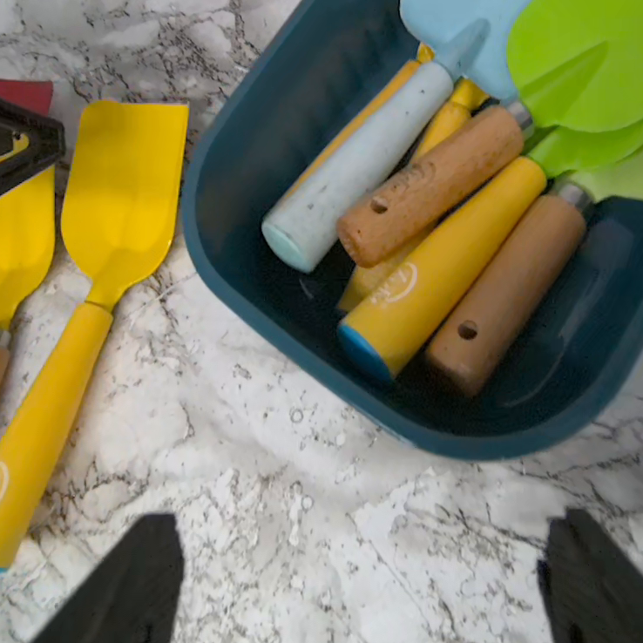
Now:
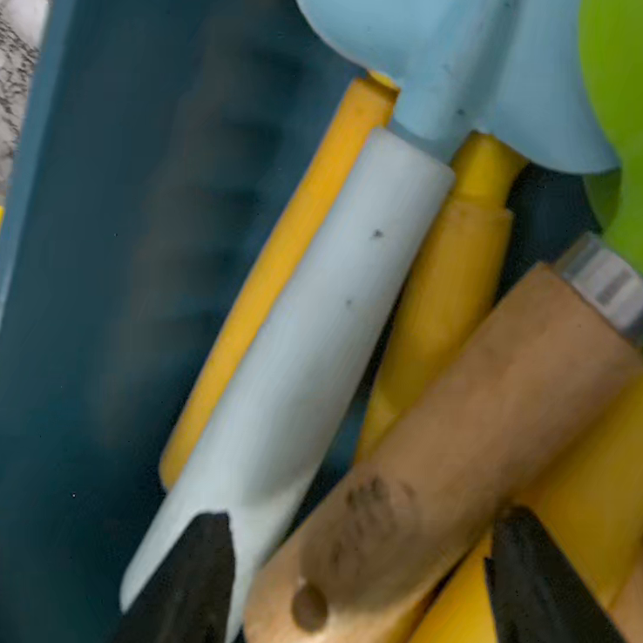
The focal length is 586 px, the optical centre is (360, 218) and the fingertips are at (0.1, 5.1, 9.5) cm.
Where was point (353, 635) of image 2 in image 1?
[398, 218]
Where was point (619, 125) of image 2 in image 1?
[520, 76]
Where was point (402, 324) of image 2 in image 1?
[428, 132]
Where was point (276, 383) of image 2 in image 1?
[371, 139]
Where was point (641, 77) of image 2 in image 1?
[529, 61]
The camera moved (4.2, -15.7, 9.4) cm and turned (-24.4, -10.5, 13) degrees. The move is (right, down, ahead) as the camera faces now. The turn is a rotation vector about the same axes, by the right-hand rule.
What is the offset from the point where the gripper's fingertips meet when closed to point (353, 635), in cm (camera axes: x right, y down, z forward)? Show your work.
Same point in image 1: (398, 218)
Lens distortion: small
Without the rotation = (398, 218) rotated by (24.4, 10.5, -13) degrees = (487, -74)
Disparity in y = -74 - 635 = -709 px
Pixels from centre = -74 - 218 = -292 px
Depth = (focal length * move down - pixels from centre * move ahead) / disparity = (586 * (-15.7) - (-292) * 9.4) / (-709) = (-9200.2 - (-2744.8)) / (-709) = -6455.4 / (-709) = 9.1 cm
Right of the camera ~ -0.1 cm
Down from the camera ~ 6.1 cm
From the fingertips = (right, down, depth) - fingertips = (-0.1, 6.1, 9.1) - (0.1, 5.1, 9.5) = (-0.2, 1.0, -0.4) cm
If I closed now, would that point be between the fingertips? yes
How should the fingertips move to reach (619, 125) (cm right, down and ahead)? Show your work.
Same point in image 1: (520, 76)
Lens distortion: small
Without the rotation = (520, 76) rotated by (24.4, 10.5, -13) degrees = (619, -329)
Disparity in y = -329 - 125 = -454 px
Pixels from centre = -329 - 218 = -547 px
Depth = (focal length * move down - pixels from centre * move ahead) / disparity = (586 * (-15.7) - (-547) * 9.4) / (-454) = (-9200.2 - (-5141.8)) / (-454) = -4058.4 / (-454) = 8.9 cm
Right of the camera = (x - centre x) * depth / focal length = (619 - 360) * 8.9 / 586 = 3.9 cm
Down from the camera = (y - centre y) * depth / focal length = (125 - 218) * 8.9 / 586 = -1.4 cm
From the fingertips = (right, down, depth) - fingertips = (3.9, -1.4, 8.9) - (0.1, 5.1, 9.5) = (3.8, -6.5, -0.6) cm
If I closed now, would that point be between the fingertips? no
